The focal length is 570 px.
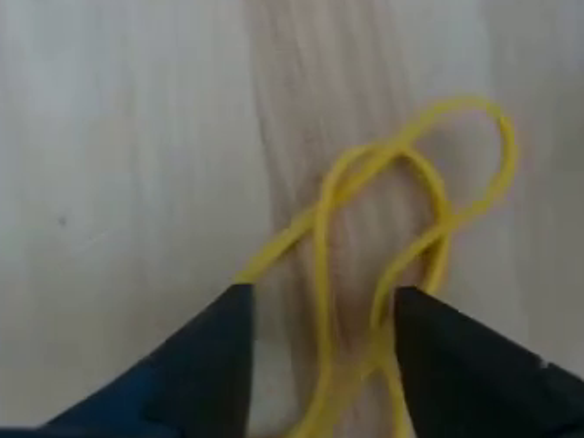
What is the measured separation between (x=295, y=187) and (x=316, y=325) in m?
0.026

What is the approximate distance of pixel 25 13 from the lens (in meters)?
0.100

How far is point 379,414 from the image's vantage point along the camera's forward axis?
4.30 inches

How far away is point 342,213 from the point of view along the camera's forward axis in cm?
10.7

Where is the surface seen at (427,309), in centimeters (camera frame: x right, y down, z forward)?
(2.2, 1.5, 9.5)

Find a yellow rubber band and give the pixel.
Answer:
(452, 180)

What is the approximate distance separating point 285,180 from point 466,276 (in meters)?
0.039

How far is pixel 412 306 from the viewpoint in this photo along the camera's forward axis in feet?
0.321

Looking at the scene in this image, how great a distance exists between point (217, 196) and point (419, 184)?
0.038m

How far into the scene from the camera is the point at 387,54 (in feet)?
0.353

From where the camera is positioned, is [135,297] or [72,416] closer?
[72,416]

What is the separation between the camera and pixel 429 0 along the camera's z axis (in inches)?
4.25

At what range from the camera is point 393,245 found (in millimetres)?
108

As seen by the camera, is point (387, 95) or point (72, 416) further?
point (387, 95)

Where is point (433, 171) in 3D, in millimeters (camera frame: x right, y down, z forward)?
(26, -9, 107)

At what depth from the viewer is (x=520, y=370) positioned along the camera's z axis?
73 mm
